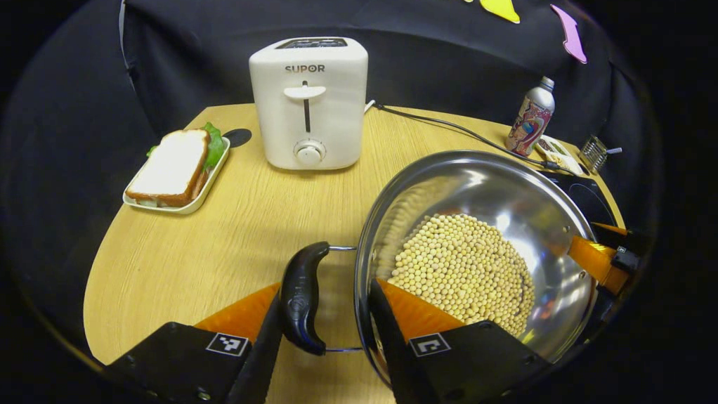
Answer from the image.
Say the depth of the point at (199, 66). Report lengths in cm.

32.1 cm

how far apart the point at (199, 66) and the point at (521, 240)
Report lengths in cm.

68.9 cm

Could you figure out which of the point at (437, 86) and the point at (216, 249) is farther away?

The point at (437, 86)

which of the point at (201, 260) and the point at (282, 43) does the camera see from farther away

The point at (282, 43)

Work out which of the point at (266, 95) and the point at (521, 240) is closer to the camera.

The point at (266, 95)

So how far is the point at (282, 43) from the point at (201, 260)? Report lengths in cm.

28.9 cm

